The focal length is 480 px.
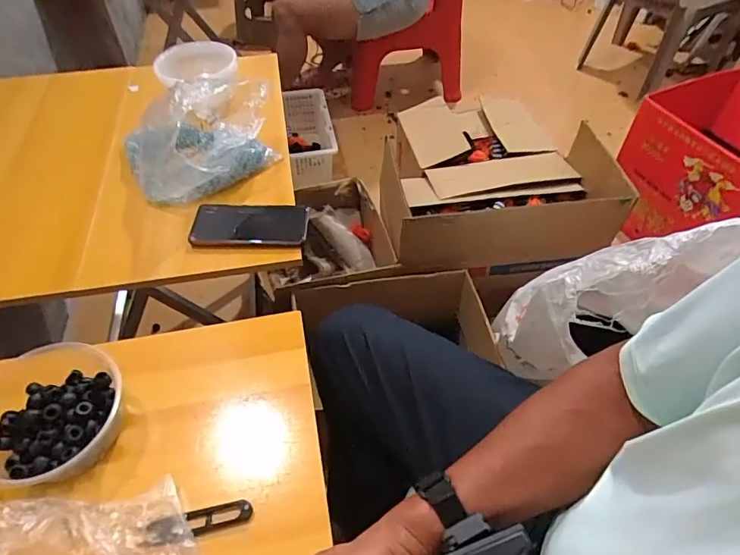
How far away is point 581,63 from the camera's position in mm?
1965

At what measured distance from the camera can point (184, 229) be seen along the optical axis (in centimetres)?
69.7

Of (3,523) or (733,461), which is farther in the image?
(3,523)

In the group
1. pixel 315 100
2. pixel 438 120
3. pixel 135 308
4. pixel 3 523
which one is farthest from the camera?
pixel 315 100

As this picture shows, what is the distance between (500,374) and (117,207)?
0.605 metres

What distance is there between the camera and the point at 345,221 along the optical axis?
116.5 centimetres

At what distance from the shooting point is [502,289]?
107.9cm

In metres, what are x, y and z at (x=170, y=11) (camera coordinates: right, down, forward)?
(-0.605, -0.804, 1.463)

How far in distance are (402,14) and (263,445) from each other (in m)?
1.429

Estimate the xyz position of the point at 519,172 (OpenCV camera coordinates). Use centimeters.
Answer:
(37.8, -26.5, 122.0)

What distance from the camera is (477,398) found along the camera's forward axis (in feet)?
1.867

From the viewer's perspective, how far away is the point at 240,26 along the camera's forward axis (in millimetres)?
1913

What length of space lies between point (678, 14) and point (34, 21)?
185.5 cm

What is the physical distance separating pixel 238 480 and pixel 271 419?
0.067 m

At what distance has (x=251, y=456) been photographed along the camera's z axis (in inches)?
19.52

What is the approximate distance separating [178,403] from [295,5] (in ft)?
4.325

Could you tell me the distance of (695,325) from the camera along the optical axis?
1.042 ft

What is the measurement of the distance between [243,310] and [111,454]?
0.685 metres

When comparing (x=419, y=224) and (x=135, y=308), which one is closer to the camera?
(x=419, y=224)

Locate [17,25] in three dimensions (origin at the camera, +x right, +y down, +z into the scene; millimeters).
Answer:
(-782, -560, 1074)

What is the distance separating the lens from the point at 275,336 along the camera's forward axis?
58.3cm

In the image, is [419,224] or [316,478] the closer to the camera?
[316,478]

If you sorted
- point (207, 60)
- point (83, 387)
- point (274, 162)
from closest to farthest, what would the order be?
point (83, 387) → point (274, 162) → point (207, 60)
